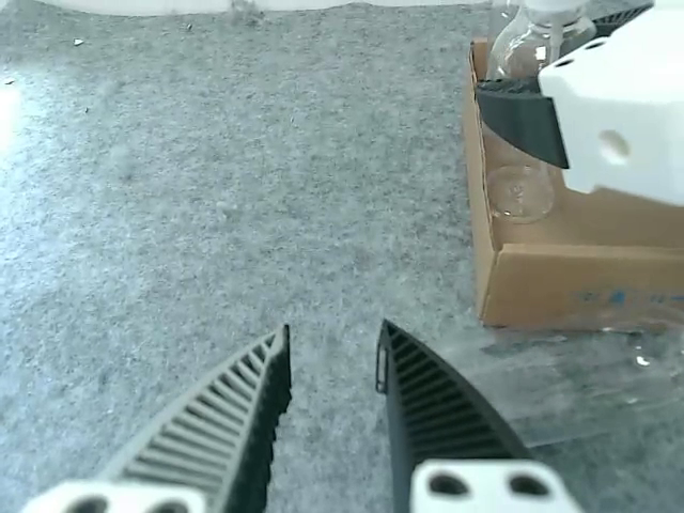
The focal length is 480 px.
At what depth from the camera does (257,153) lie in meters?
0.278

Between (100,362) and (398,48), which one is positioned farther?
(398,48)

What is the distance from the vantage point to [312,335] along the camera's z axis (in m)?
0.210

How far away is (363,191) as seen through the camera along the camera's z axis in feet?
0.823

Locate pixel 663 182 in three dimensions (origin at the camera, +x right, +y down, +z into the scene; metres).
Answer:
(0.077, -0.019, 0.115)

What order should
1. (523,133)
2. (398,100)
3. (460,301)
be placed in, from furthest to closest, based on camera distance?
1. (398,100)
2. (460,301)
3. (523,133)

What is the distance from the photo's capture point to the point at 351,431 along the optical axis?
0.186m

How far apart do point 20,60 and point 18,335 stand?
25.8cm

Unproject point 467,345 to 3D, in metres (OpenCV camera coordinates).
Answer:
(0.053, 0.036, 0.202)

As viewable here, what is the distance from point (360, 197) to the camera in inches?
9.80

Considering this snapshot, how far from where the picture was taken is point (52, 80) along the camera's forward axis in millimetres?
353

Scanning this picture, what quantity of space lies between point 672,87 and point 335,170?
0.173 meters

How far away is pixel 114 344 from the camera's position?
22.2 centimetres

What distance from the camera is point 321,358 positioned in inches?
8.01

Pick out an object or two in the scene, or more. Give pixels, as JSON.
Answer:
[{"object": "box", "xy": [577, 282]}]

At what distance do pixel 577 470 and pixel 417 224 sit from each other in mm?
121

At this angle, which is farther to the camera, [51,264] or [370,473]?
[51,264]

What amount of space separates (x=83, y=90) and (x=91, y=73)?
19 mm
